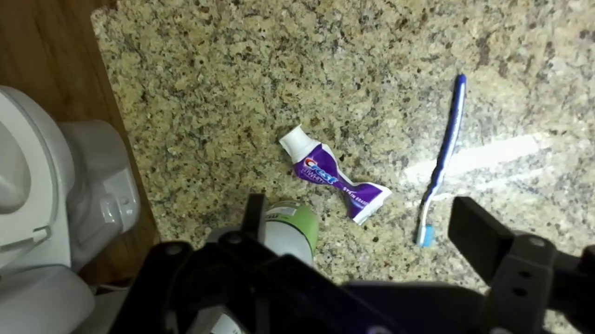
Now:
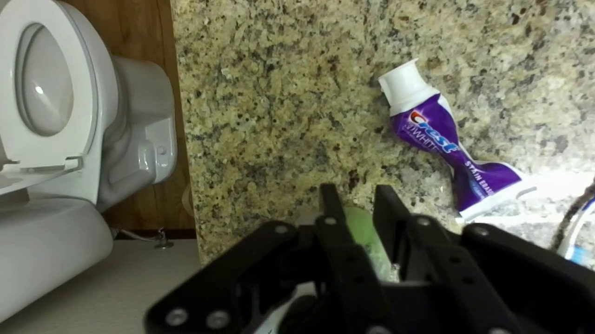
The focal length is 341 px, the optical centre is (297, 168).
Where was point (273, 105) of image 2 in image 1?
[212, 168]
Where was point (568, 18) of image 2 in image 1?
[389, 81]
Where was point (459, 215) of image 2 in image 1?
[353, 221]
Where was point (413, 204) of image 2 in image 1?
[323, 219]
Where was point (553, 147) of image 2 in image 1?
[400, 164]
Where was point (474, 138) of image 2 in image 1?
[352, 167]
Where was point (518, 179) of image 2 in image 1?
[380, 191]
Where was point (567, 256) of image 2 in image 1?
[422, 232]
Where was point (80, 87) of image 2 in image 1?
[34, 162]
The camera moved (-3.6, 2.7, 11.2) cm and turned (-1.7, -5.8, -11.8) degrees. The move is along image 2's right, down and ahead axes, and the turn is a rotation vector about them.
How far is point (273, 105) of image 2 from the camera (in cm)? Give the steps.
Match in image 1: (212, 168)
Lens distortion: small
Without the rotation = (212, 168) rotated by (1.7, 5.8, 11.8) degrees = (250, 144)
Parallax in y = 144 − 105 = 39 px
Pixels from centre = 144 − 168 = -24 px
Depth = (focal length × move down − pixels from centre × move ahead) / parallax = (341 × 2.7 − (-24) × 11.2) / 39 = (920.7 − (-268.8)) / 39 = 1189.5 / 39 = 30.5 cm
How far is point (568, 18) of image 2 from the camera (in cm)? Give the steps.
Match in image 1: (389, 81)
Lens distortion: small
Without the rotation = (389, 81) rotated by (1.7, 5.8, 11.8) degrees = (446, 92)
Parallax in x = 446 − 568 = -122 px
Pixels from centre = 446 − 297 = 149 px
Depth = (focal length × move right − pixels from centre × move ahead) / parallax = (341 × (-3.6) − 149 × 11.2) / (-122) = (-1227.6 − 1668.8) / (-122) = -2896.4 / (-122) = 23.7 cm
